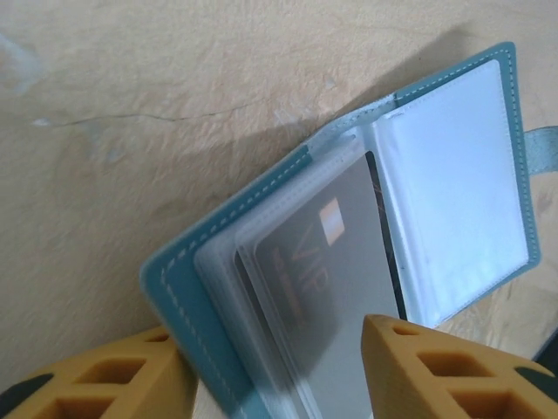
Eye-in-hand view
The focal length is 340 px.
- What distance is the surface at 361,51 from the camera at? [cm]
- Maybe 11.4 cm.
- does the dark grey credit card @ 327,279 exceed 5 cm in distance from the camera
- Yes.
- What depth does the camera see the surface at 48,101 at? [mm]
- About 71 mm.
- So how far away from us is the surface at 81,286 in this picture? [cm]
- Roughly 8.0 cm.
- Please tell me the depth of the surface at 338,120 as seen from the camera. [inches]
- 4.3 in, roughly.
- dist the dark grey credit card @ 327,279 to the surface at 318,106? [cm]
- Just about 5.4 cm.
